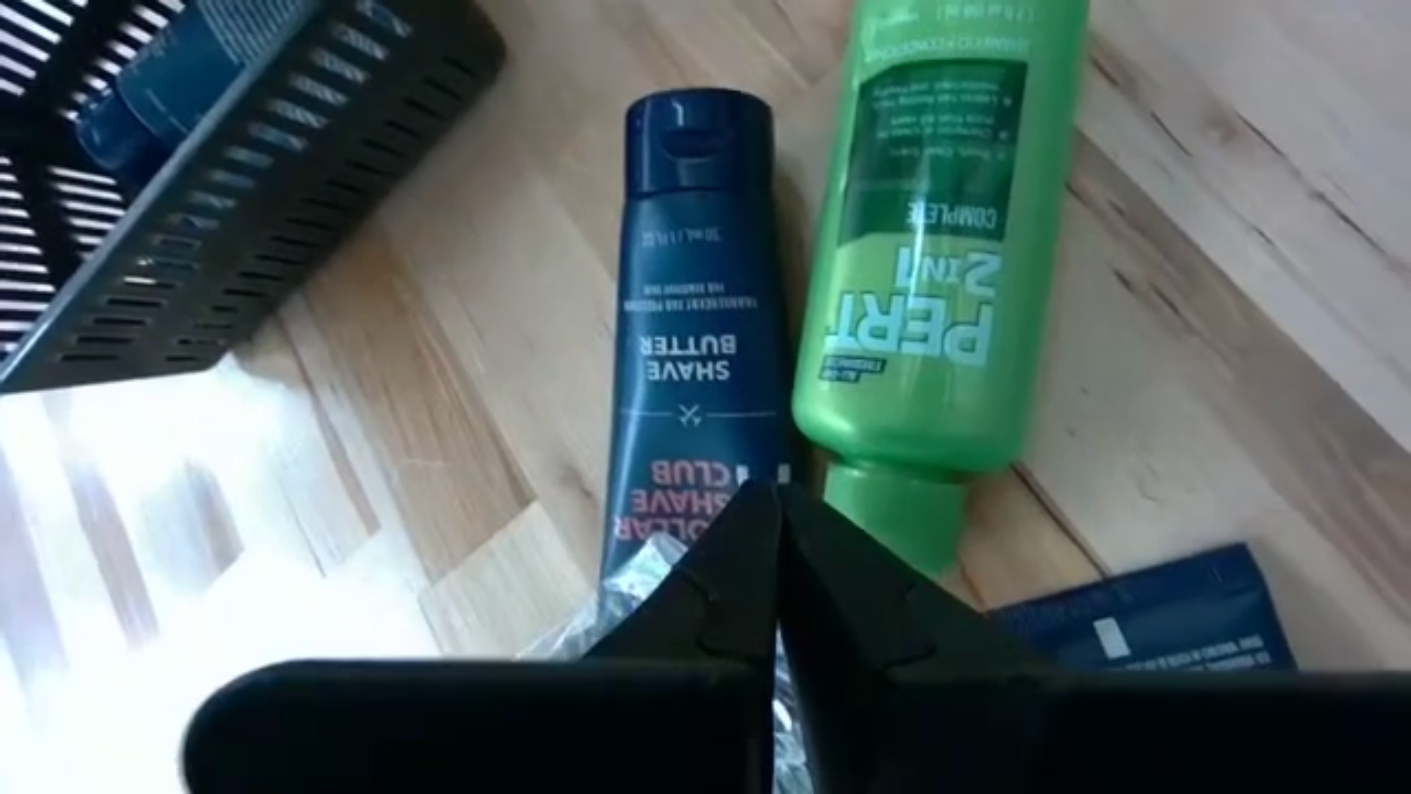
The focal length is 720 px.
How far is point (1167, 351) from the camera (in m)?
0.118
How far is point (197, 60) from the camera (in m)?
0.188
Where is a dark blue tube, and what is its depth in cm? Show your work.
Location: (686, 331)
Edges: (615, 331), (787, 340)
Apparent size = sqrt((787 - 615)**2 + (340 - 331)**2) = 172 px
Real size ~ 3.2 cm
Distance = focal length * real size / apparent size = 720 * 3.2 / 172 = 13.4 cm
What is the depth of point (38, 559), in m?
0.241
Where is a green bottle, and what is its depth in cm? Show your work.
Location: (938, 243)
Edges: (813, 259), (1049, 293)
Apparent size = sqrt((1049 - 813)**2 + (293 - 259)**2) = 238 px
Real size ~ 3.8 cm
Distance = focal length * real size / apparent size = 720 * 3.8 / 238 = 11.5 cm
